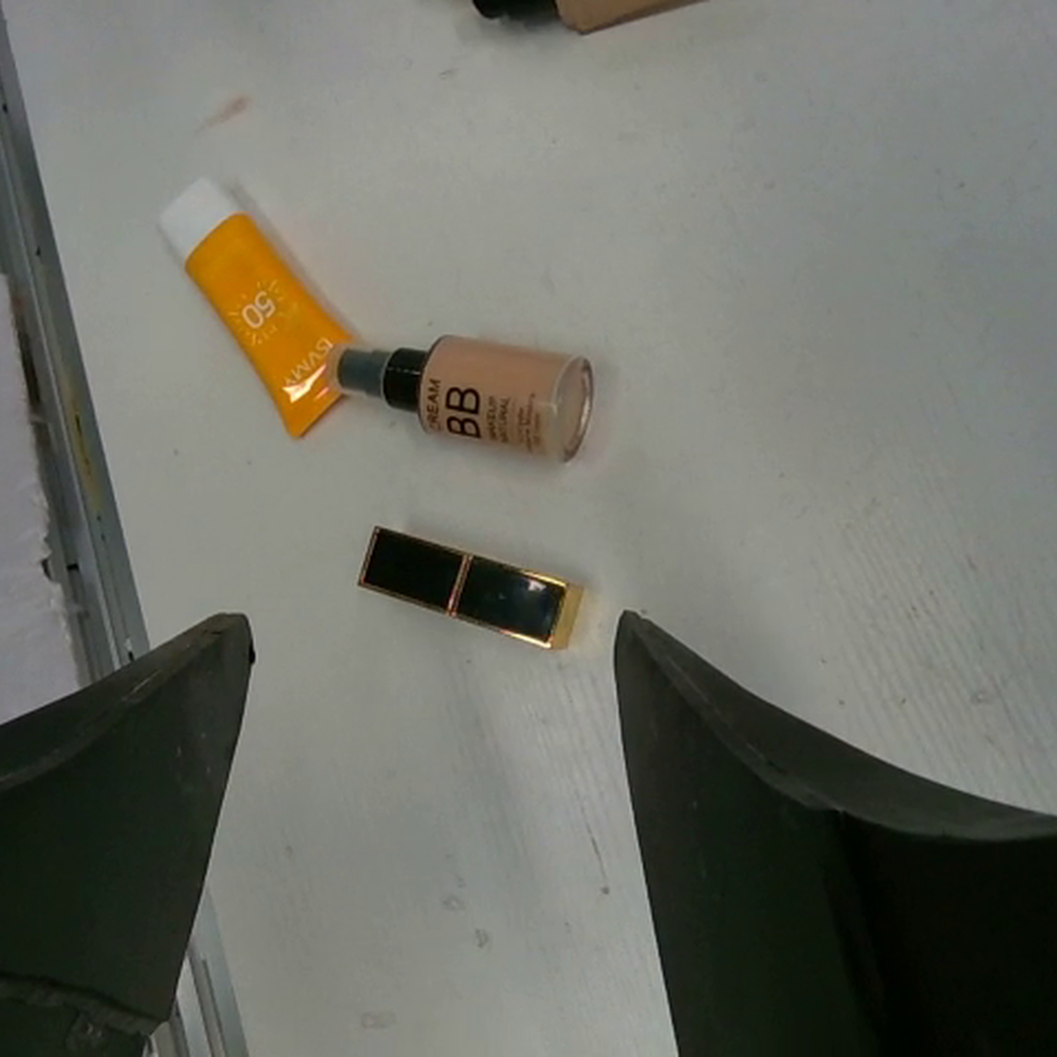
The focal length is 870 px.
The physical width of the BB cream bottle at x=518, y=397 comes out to 3.2 cm.
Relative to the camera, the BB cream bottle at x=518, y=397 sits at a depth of 28.2 cm.
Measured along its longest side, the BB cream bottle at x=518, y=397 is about 9.9 cm.
